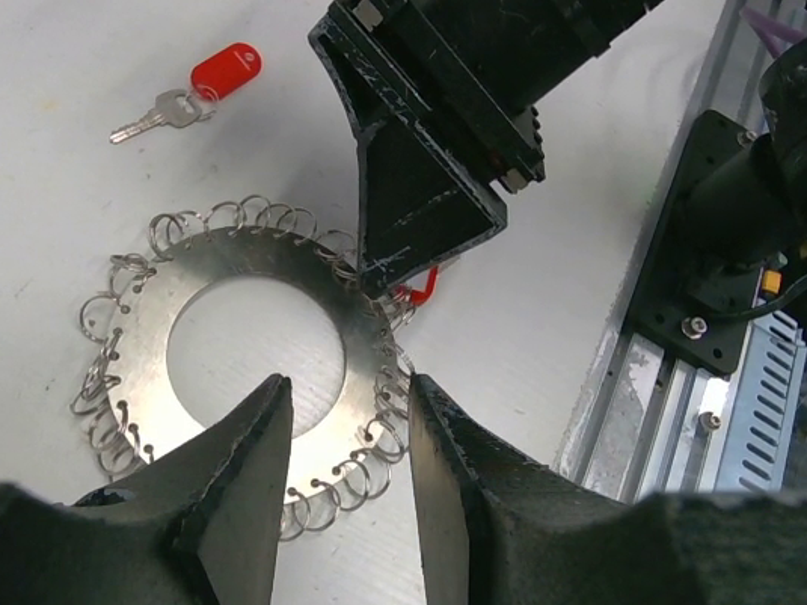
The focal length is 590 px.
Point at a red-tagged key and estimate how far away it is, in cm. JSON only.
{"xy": [233, 67], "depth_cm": 34.4}
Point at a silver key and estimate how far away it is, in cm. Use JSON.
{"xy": [175, 110], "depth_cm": 33.2}
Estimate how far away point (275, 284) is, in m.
0.31
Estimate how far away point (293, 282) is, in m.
0.31
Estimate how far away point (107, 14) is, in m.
0.35
